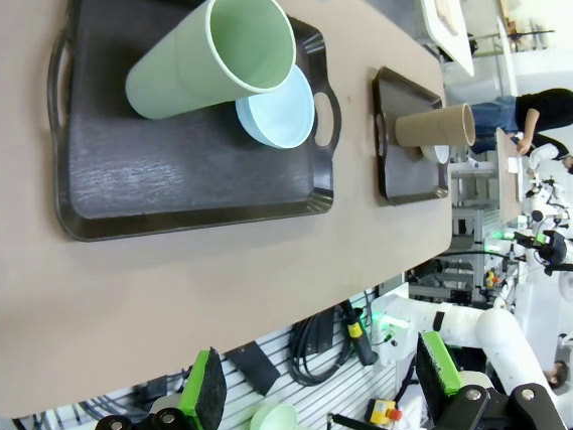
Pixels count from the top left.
**Which one is farther, camera-wise: the spot at pixel (390, 189) or the spot at pixel (88, 0)? Return JSON.**
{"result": "spot at pixel (390, 189)"}

**Distance, the spot at pixel (286, 348) to the spot at pixel (456, 45) in millimeters? No need to be exact. Return JSON.**
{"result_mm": 1295}

**How much depth separates the spot at pixel (51, 267) from the spot at pixel (222, 326) in millimeters? No need to be exact. Return JSON.**
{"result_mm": 147}

**Checking: how far is the spot at pixel (286, 348) from my camera right now in millimeters? No need to be exact. Return JSON.**
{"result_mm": 733}

**So how far away from us is the spot at pixel (456, 45) in this picture in millimeters? No need to be exact. Return JSON.**
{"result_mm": 1262}

**If I'm looking through this camera, how far away is the spot at pixel (402, 348) in millimeters? No need to be exact. Return JSON.**
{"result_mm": 980}

**How far would I have to move to get from the spot at pixel (222, 326) to the spot at pixel (88, 0) in a straight line in millimeters? No need to be exact. Return JSON.**
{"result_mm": 397}

**What's the length of the vector from the spot at pixel (390, 189) to the spot at pixel (51, 267) in millimeters? No need to be exact. Return JSON.**
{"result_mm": 630}

